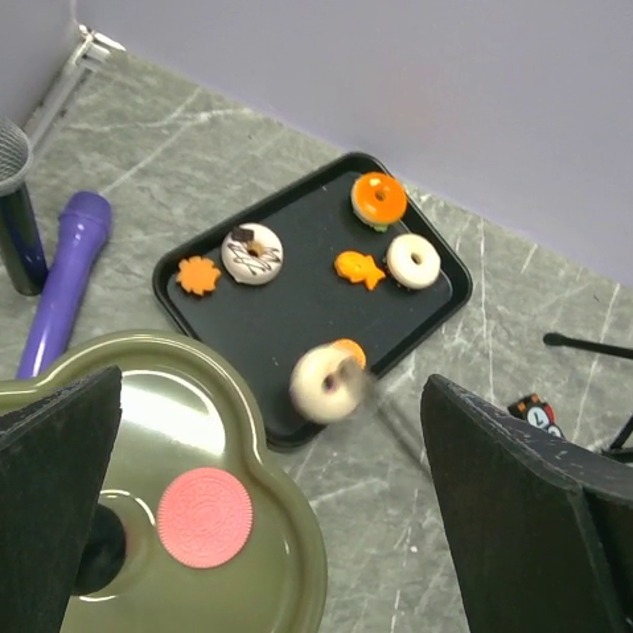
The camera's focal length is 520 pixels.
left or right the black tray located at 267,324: left
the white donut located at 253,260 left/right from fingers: left: 38mm
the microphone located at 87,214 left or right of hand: left
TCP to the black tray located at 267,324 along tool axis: 278mm
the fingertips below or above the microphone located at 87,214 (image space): below
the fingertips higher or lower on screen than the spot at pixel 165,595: higher
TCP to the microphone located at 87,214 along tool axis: 315mm
